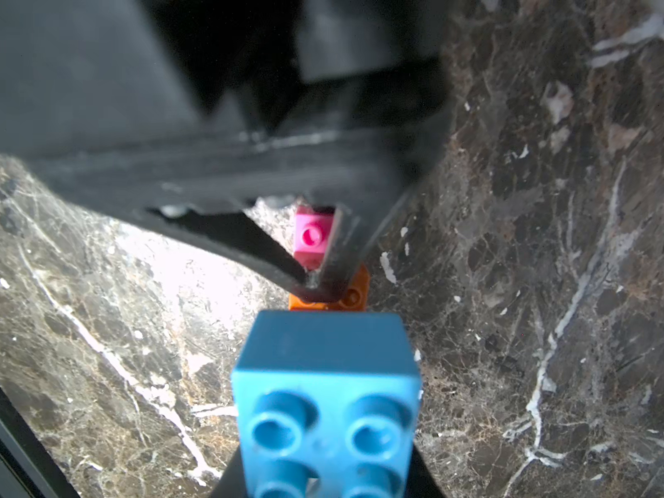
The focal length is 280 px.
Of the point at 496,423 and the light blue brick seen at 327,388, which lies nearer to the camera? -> light blue brick seen at 327,388
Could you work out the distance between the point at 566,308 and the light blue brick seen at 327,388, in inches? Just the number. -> 7.1
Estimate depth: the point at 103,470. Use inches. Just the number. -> 7.4
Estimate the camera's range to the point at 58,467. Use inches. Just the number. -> 7.3
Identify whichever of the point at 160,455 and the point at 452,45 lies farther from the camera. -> point at 160,455
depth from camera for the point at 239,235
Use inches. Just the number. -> 2.9
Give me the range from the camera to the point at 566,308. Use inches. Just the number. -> 6.6
